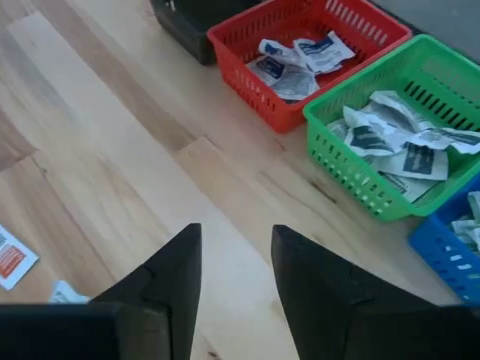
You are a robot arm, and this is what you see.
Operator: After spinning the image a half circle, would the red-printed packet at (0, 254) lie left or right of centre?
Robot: Right
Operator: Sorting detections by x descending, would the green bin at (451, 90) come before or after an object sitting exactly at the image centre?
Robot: Before
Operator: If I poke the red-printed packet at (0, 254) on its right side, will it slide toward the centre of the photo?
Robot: No
